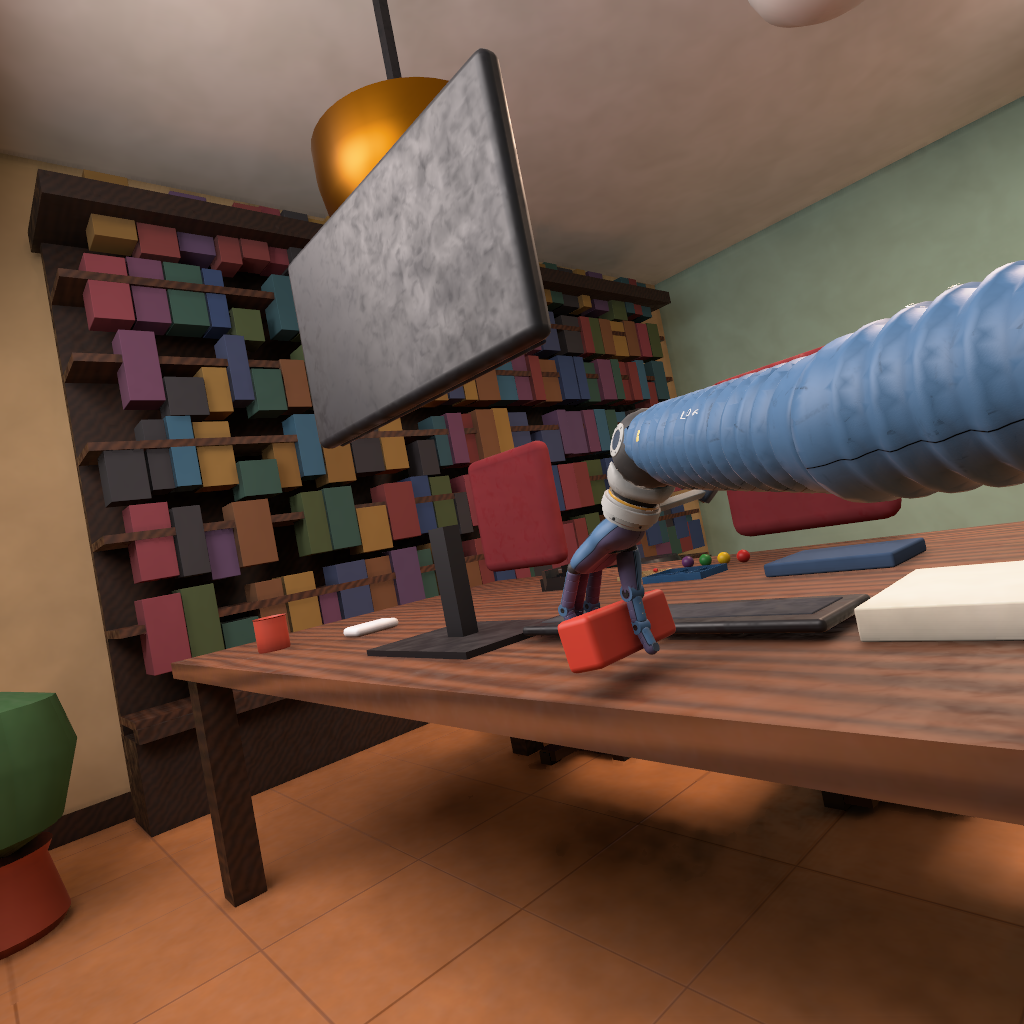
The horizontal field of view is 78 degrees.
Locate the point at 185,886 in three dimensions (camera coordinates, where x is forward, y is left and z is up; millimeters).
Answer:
(2149, 1104, -1267)

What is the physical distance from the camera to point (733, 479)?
0.461m

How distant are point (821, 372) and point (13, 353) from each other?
11.947 feet

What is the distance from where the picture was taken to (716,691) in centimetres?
65.0

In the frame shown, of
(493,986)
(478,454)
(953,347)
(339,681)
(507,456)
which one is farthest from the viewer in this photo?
(478,454)

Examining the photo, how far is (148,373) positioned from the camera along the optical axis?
2.857m

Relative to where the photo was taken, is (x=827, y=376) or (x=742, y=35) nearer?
(x=827, y=376)

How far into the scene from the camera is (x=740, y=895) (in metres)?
1.532

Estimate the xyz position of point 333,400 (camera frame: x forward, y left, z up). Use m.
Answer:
(1.523, 0.428, 0.267)

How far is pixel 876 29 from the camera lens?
131.33 inches

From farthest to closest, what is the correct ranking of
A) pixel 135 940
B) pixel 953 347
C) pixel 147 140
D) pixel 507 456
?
pixel 147 140 > pixel 507 456 > pixel 135 940 > pixel 953 347

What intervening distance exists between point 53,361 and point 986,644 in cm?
368.1

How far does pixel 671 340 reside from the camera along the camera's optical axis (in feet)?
21.185

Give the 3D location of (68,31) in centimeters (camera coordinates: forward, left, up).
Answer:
(246.5, 172.1, 186.4)

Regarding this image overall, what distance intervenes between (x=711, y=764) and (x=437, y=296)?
3.036 ft

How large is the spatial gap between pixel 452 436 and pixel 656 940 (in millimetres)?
2959

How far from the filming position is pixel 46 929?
198.9 cm

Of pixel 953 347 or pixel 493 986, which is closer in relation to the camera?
pixel 953 347

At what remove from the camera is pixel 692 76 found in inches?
134.89

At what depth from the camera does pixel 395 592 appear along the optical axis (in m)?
3.530

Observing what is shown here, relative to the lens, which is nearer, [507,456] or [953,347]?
[953,347]

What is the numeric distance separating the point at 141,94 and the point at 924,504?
5.626 meters

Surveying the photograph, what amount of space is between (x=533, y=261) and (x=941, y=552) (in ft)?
3.243
